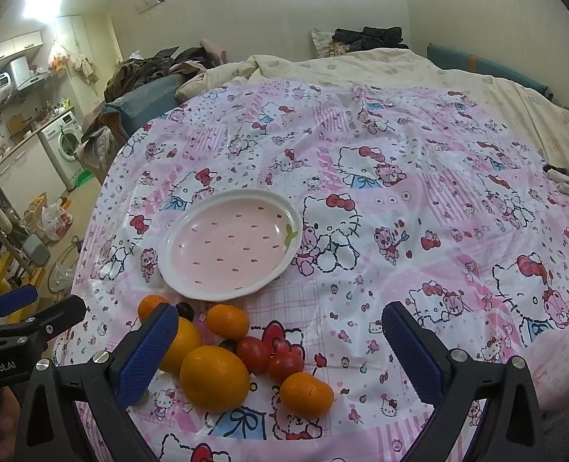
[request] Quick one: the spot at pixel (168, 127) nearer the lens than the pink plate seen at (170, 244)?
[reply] No
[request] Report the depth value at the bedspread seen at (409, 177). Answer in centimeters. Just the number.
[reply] 34.8
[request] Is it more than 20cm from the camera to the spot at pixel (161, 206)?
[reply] Yes
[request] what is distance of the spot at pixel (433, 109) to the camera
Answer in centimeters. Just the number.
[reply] 55.3
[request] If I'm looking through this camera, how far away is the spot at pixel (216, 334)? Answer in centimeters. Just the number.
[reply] 22.0
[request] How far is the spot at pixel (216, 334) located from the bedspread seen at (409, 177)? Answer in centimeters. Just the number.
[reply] 34.8
